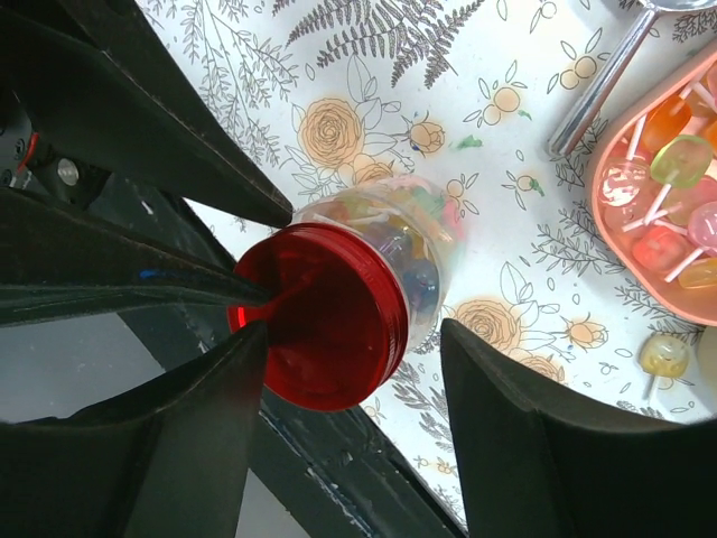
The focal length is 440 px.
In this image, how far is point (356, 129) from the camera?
9.89 inches

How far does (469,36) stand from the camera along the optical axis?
0.217 metres

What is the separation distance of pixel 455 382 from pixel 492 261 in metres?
0.135

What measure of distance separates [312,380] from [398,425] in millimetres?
180

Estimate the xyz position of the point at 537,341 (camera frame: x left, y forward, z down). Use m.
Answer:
(-0.103, 0.254, 0.039)

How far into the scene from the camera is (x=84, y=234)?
0.086 m

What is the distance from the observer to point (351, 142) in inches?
10.03

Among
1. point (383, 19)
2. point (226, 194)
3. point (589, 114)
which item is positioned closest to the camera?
point (226, 194)

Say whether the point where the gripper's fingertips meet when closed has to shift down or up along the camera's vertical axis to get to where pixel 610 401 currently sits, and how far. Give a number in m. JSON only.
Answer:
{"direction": "down", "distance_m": 0.054}

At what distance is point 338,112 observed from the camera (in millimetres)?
252

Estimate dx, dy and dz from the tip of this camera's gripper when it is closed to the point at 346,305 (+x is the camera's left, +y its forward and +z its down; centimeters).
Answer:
(0.2, -1.4, -0.9)

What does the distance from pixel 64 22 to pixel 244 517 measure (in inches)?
16.62

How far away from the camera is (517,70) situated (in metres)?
0.214

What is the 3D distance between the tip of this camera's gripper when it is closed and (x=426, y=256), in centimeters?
4.2

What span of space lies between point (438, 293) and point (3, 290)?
138 mm

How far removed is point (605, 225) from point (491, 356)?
119 millimetres

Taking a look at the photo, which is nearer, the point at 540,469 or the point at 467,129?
the point at 540,469

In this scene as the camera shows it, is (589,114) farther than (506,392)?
Yes

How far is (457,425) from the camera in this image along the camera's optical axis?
0.125 metres

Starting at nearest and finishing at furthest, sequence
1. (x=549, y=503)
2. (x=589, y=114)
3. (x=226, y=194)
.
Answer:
(x=549, y=503) < (x=226, y=194) < (x=589, y=114)

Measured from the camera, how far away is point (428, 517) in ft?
1.068

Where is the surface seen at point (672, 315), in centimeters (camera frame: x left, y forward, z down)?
(-16.2, 22.5, 2.1)

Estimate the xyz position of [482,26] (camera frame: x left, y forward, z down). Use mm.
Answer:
(-60, 214, -121)

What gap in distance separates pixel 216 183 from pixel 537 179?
16.9cm

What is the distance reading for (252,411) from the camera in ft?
0.415

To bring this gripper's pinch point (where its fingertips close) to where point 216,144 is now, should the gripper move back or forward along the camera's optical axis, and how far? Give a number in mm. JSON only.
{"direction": "back", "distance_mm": 33}

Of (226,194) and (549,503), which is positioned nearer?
(549,503)
